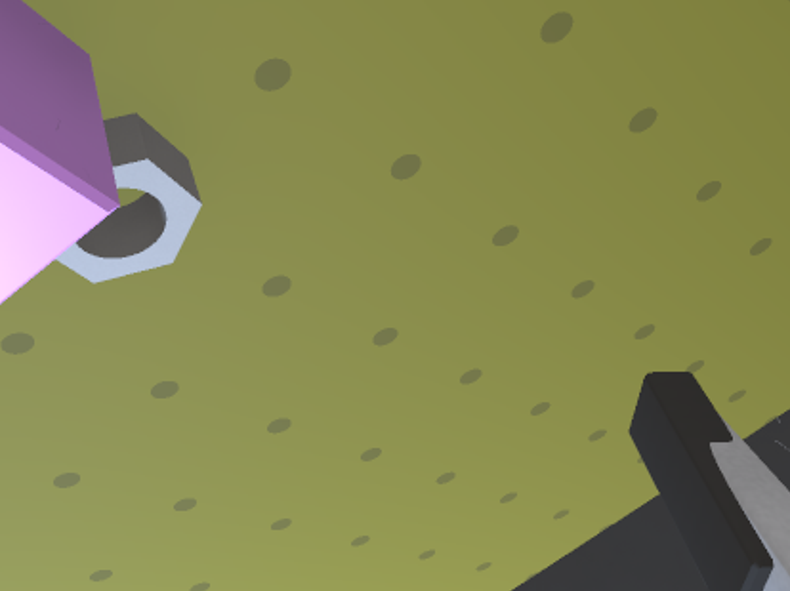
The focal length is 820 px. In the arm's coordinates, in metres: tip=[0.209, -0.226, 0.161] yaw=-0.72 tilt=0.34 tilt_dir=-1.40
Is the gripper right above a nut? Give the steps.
Nut: at (144, 218)
Where the gripper would land: (169, 81)
Error right in the image ≈ -0.011 m
Error up in the image ≈ -0.032 m
Image right, in the arm's axes = (cos(yaw), sin(yaw)) = (cos(-0.72), sin(-0.72)) = (0.752, -0.659)
Image up, in the arm's axes = (-sin(yaw), cos(yaw)) = (0.659, 0.752)
Move = error right * image right + error up * image up = -0.011 * (0.752, -0.659) + (-0.032) * (0.659, 0.752) = (-0.029, -0.017) m
New position = tip + move = (0.209, -0.226) + (-0.029, -0.017) = (0.180, -0.243) m
Distance to move = sqrt((-0.029)^2 + (-0.017)^2) = 0.034 m
Lined up (within 0.02 m)? 0.034 >= 0.02, so no
